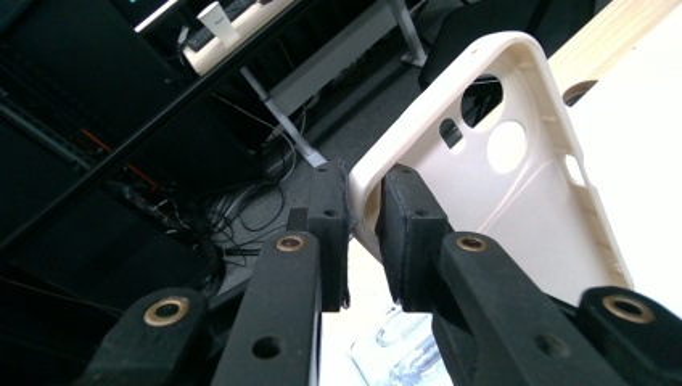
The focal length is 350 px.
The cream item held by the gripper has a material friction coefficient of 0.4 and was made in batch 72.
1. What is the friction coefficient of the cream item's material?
The friction coefficient of its material is 0.4.
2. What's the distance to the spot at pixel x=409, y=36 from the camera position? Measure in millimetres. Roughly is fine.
1639
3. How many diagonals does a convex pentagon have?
A convex pentagon has five diagonals.
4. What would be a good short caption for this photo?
Robot gripper holding a cream phone case
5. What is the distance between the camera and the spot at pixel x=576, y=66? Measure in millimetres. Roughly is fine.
448
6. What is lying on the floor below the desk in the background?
Tangled cables
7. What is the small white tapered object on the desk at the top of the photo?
A cup
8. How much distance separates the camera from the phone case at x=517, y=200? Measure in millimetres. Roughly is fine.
166
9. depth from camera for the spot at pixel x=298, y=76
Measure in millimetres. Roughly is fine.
1558
